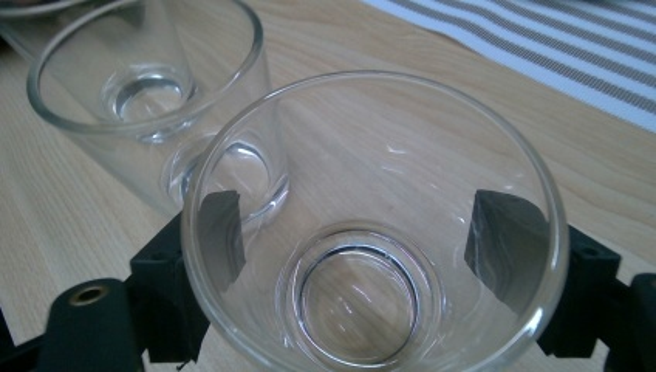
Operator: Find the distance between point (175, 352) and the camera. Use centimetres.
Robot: Roughly 6.9 centimetres
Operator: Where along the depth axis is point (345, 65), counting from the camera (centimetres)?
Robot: Roughly 22.7 centimetres
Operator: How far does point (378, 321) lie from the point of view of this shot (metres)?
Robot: Roughly 0.121 metres
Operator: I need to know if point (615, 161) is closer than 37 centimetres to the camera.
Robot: Yes
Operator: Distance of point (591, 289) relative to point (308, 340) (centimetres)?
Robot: Roughly 8.6 centimetres
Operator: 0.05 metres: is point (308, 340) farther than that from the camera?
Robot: Yes
